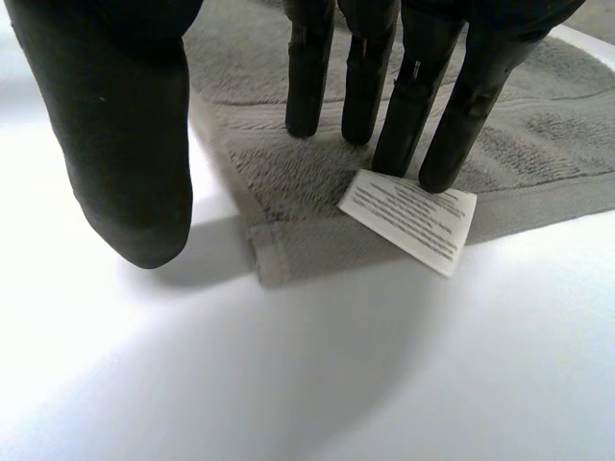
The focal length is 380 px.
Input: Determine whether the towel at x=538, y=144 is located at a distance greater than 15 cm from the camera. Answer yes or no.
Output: Yes.
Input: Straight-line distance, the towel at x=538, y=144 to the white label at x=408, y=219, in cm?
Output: The white label at x=408, y=219 lies at a distance from the towel at x=538, y=144 of about 11.5 cm.
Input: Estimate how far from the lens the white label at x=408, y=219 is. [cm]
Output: The camera is separated from the white label at x=408, y=219 by 14.9 cm.
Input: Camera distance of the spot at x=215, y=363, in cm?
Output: The spot at x=215, y=363 has a depth from the camera of 10.2 cm.
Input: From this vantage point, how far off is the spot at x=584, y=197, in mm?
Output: The depth of the spot at x=584, y=197 is 184 mm.
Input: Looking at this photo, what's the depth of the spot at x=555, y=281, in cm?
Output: In camera coordinates, the spot at x=555, y=281 has a depth of 14.3 cm.
